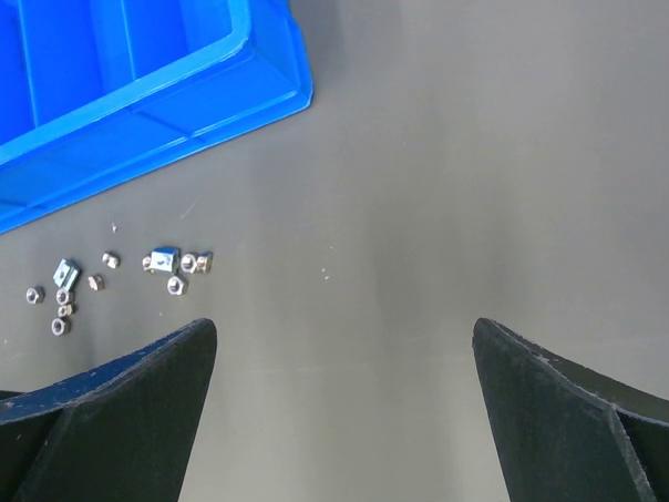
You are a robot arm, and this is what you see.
Operator: Which border of the image, right or left, is farther from the hex nut @ 64,296?
Robot: right
Operator: Going by the picture, should the blue tray @ 191,78 be shifted right or left to make it less off-centre?
Robot: right
Operator: Suppose the picture were reflected as in a mirror. Where would the hex nut @ 64,296 sit relative to the gripper, right or left?
Robot: right
